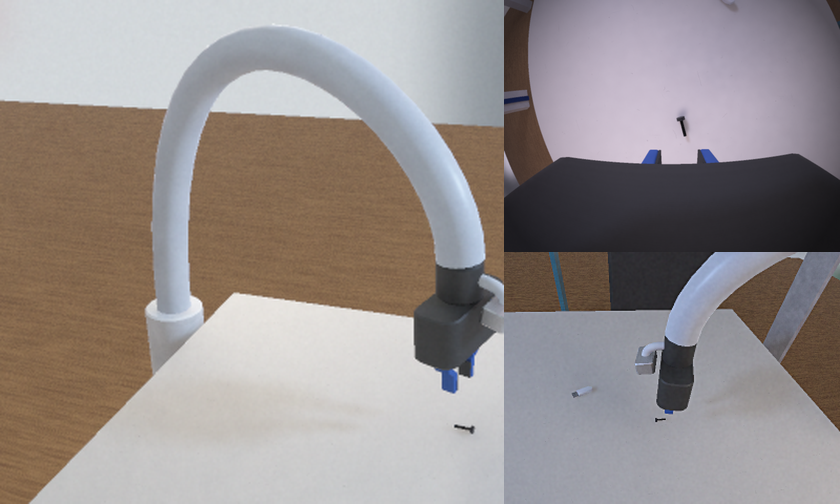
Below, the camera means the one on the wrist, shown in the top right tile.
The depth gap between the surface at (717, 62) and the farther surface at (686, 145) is 0.025 metres.
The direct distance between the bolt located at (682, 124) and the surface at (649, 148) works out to 0.054 metres.
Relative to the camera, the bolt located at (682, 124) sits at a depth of 0.158 metres.
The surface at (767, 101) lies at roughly 0.151 metres from the camera.
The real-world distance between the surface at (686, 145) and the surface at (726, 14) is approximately 0.186 metres.
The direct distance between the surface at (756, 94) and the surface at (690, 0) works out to 0.154 metres.
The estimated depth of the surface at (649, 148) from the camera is 0.175 metres.
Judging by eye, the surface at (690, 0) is 0.126 metres from the camera.
